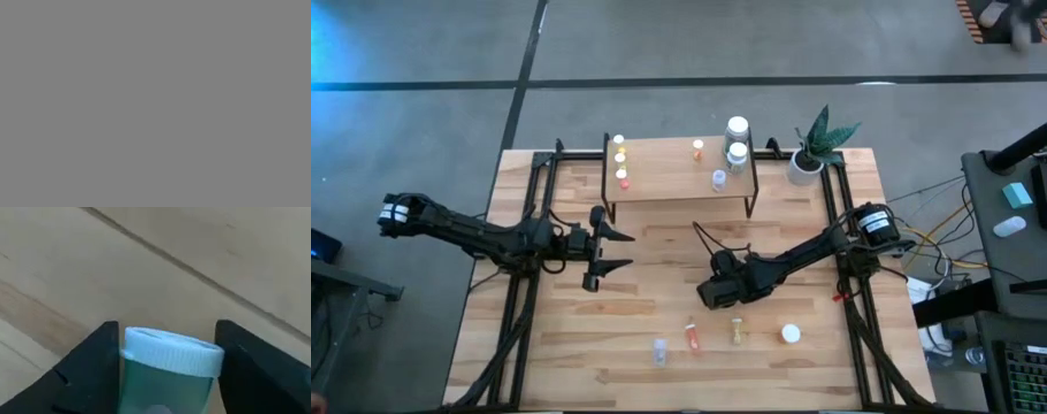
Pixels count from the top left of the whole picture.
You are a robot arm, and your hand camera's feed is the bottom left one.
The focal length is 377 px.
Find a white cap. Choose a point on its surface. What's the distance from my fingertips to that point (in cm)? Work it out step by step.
Where the fingertips would meet: at (178, 340), depth ≈ 10.9 cm
White cap: at (172, 353), depth ≈ 9.0 cm
Ahead = object depth - fingertip depth = 9.0 - 10.9 = -1.9 cm
Right of the fingertips ≈ -0.3 cm
Down from the fingertips ≈ 0.0 cm
Total distance = sqrt(ahead^2 + right^2 + down^2) = sqrt((-1.9)^2 + (-0.3)^2 + 0.0^2) = 1.9 cm
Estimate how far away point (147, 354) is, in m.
0.092
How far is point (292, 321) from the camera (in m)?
0.119
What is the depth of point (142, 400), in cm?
9.5
